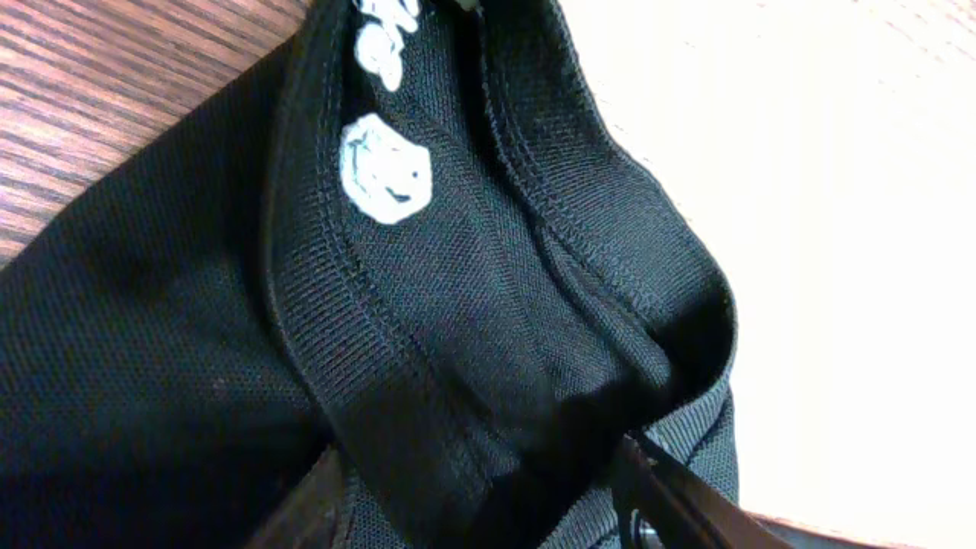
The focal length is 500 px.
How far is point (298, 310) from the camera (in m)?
0.079
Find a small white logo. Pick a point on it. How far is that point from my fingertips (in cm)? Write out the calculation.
Where the fingertips would meet: at (485, 451), depth ≈ 9.5 cm
Small white logo: at (385, 165), depth ≈ 8.3 cm
Forward = object depth - fingertip depth = 8.3 - 9.5 = -1.2 cm
Right of the fingertips ≈ -1.7 cm
Down from the fingertips ≈ -5.2 cm
Straight-line distance = √(forward² + right² + down²) = √((-1.2)² + (-1.7)² + (-5.2)²) = 5.6 cm
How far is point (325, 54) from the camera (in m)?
0.077
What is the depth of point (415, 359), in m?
0.088
